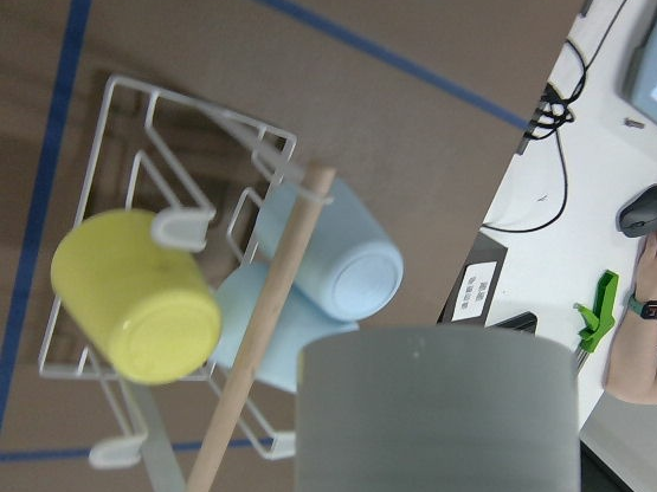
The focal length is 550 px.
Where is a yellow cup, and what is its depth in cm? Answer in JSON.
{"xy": [137, 296], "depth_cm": 26.0}
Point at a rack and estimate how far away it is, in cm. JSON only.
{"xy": [180, 227], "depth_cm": 24.8}
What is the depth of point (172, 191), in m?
0.397
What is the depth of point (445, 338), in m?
0.109
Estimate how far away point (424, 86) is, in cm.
47.1
